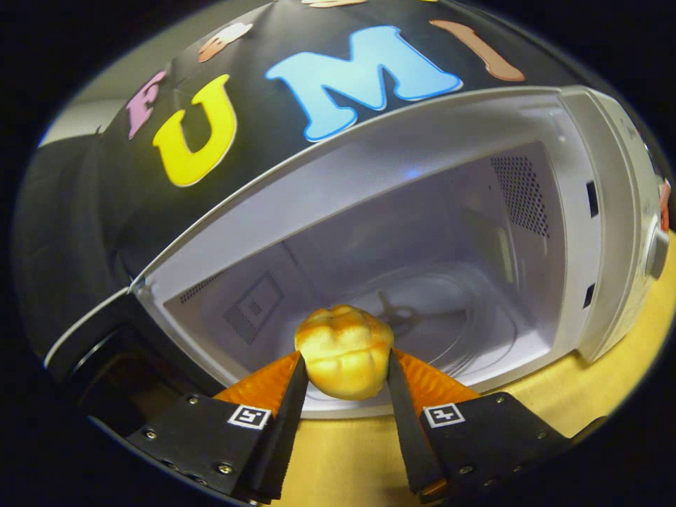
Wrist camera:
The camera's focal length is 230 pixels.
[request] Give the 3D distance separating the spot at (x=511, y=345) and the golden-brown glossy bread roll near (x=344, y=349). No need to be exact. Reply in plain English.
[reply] Roughly 143 millimeters.
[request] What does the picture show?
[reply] A gripper is holding a bread roll in front of an open white microwave.
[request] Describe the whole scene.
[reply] A gripper with black and orange fingers holds a golden-brown bread roll in front of an open, empty white microwave. The microwave sits on a yellowish wooden surface. Behind it is a black backdrop decorated with colourful letters, including a yellow U and a blue M.
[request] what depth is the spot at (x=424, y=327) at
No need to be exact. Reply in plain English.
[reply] Depth: 218 millimeters.
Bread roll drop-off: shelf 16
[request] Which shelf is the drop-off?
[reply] The drop-off is shelf 16.
